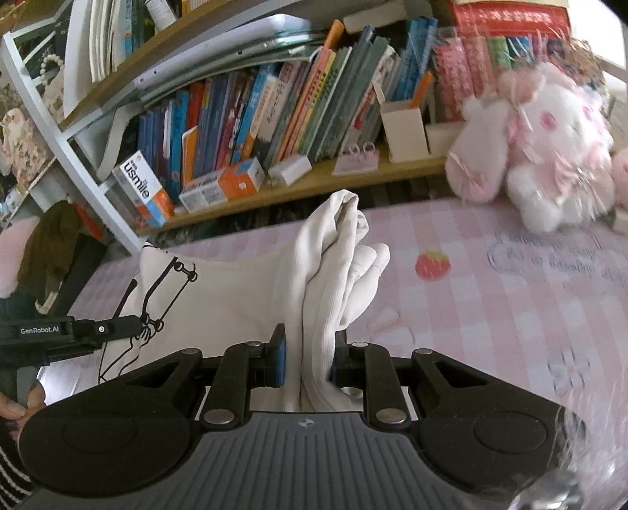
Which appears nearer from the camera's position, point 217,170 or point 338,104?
point 338,104

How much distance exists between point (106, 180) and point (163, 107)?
0.202 m

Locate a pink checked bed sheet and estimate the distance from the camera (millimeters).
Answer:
(491, 298), 229 millimeters

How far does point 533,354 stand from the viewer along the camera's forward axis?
17.8 centimetres

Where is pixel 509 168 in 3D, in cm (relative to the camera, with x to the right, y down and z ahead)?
(21.8, -9.9, 24.6)

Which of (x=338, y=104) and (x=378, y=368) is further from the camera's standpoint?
(x=338, y=104)

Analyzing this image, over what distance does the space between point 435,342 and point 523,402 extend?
0.190 m

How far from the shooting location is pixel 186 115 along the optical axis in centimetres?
41.4

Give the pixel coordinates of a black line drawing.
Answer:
(158, 286)

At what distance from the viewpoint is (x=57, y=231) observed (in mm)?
500

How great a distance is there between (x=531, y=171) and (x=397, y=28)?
0.874ft

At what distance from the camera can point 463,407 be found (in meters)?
0.054

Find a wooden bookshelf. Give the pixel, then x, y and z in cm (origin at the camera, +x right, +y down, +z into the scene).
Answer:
[314,181], at (1.3, -11.5, 40.9)

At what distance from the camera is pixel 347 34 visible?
0.318 meters

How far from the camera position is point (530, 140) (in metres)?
0.204

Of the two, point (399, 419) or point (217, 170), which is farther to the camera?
point (217, 170)

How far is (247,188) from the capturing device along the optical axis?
17.33 inches

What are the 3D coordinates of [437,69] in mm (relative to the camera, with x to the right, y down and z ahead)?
(169, -246, 288)

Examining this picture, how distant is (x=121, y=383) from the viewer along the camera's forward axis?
0.061 m

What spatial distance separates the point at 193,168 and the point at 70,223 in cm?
35.2
